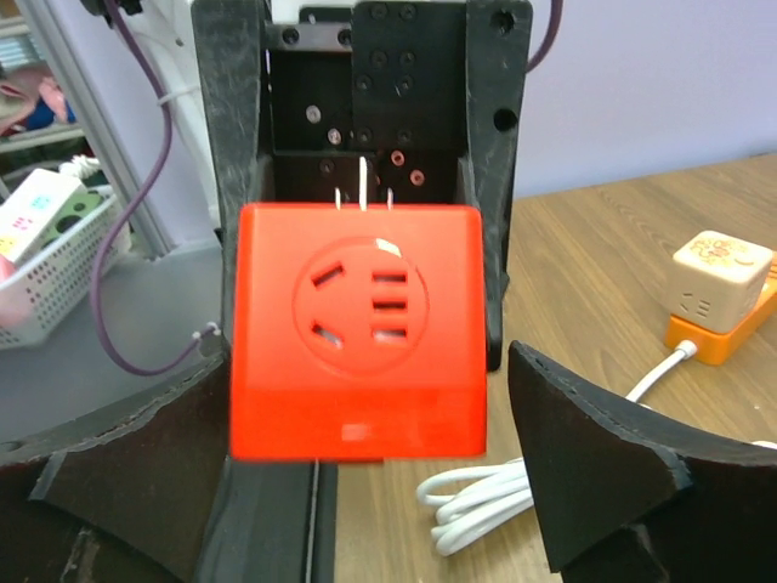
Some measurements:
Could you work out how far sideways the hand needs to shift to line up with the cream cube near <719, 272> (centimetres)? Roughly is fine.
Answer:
That's 26 cm right.
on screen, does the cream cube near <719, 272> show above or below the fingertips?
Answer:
In the picture, the cream cube near <719, 272> is above the fingertips.
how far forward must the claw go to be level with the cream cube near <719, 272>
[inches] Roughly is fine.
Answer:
6 in or so.
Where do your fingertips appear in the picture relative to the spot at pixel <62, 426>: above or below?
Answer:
The fingertips appear above the spot at pixel <62, 426> in the picture.
